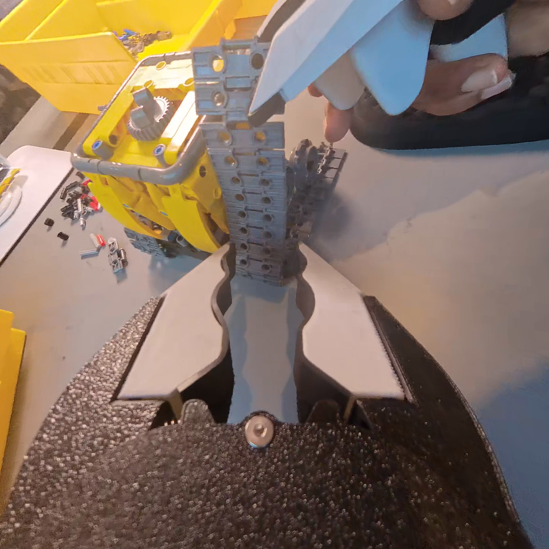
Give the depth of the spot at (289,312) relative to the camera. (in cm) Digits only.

19.6

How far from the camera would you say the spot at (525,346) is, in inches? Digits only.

6.1

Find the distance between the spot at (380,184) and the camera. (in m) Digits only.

0.220

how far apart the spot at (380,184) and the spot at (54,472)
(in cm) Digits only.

24.7

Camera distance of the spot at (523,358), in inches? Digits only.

6.0

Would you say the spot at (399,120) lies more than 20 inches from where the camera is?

Nope

